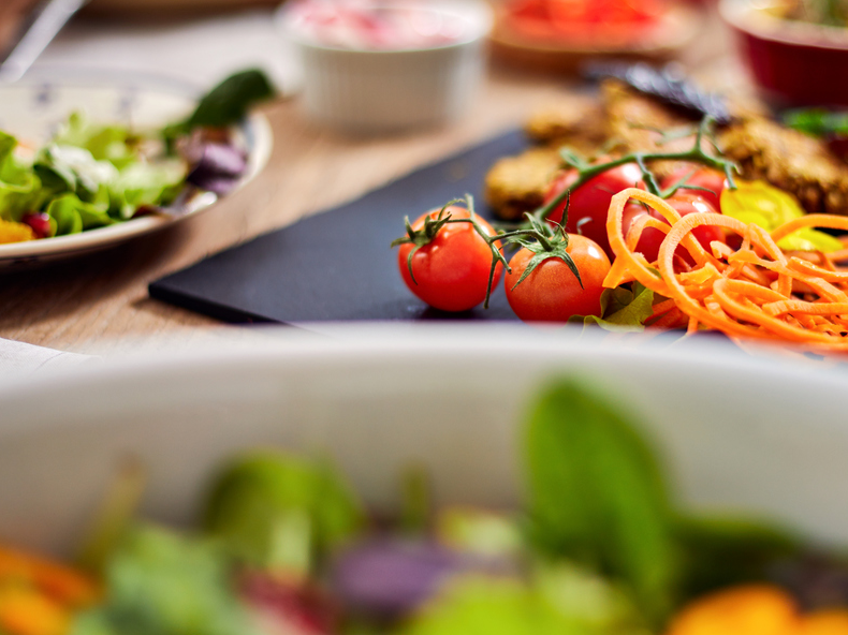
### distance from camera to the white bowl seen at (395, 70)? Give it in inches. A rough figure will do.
27

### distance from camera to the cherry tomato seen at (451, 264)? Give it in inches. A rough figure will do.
19

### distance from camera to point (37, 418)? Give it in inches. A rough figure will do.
12

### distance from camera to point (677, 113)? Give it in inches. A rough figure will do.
24

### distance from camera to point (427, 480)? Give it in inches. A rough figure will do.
12

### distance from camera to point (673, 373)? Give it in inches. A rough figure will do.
12

